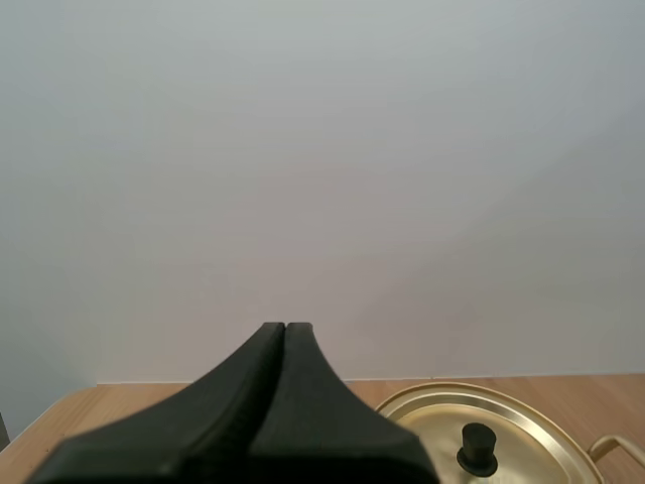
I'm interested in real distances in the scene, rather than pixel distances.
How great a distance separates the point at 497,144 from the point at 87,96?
1.673 feet

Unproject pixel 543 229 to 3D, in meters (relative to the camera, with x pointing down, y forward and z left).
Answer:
(-0.009, 0.549, -0.304)

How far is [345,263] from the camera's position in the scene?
54.7cm

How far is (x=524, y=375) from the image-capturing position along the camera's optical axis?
0.627 m

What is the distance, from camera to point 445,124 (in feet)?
1.629

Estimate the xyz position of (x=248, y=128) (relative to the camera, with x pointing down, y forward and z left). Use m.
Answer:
(-0.132, 0.484, 0.097)

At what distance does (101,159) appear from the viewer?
484 mm

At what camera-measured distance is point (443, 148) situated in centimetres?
50.6

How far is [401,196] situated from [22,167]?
478 millimetres

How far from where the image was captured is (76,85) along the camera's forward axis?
458 millimetres

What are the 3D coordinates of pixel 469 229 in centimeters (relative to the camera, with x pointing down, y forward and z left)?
(-0.9, 54.2, -19.5)

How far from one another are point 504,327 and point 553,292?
8.8cm

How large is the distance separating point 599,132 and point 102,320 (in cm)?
72.3

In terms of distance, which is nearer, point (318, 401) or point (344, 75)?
point (318, 401)

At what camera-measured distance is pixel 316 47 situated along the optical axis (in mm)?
461

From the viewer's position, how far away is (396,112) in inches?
19.22

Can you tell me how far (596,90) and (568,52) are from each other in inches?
2.42

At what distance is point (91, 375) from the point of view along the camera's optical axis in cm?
57.9

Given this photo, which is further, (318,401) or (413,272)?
(413,272)

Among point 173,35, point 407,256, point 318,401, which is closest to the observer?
point 318,401

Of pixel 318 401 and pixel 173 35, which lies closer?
pixel 318 401

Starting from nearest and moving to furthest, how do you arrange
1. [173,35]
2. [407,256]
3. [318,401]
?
[318,401], [173,35], [407,256]

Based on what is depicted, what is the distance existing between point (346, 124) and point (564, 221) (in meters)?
0.336
